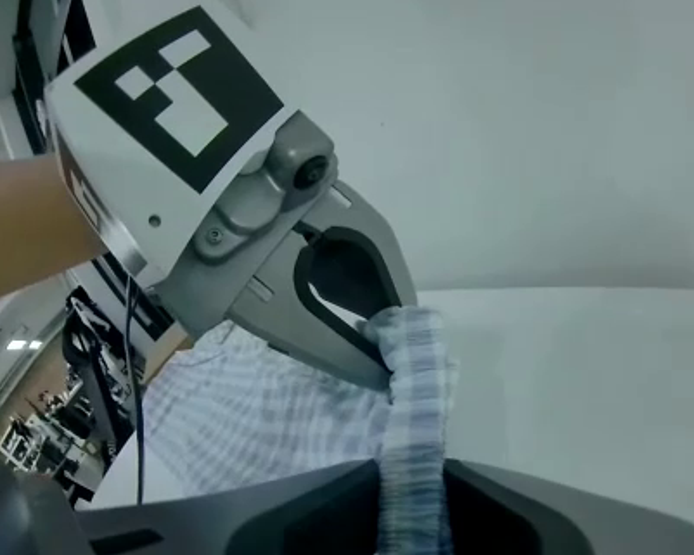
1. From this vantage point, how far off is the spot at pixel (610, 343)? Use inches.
~5.1 inches
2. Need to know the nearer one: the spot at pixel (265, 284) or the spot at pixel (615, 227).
the spot at pixel (265, 284)
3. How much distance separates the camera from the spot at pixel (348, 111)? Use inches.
~13.4 inches
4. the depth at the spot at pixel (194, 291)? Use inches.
~3.9 inches
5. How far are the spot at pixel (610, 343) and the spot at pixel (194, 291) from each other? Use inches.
~10.2 inches
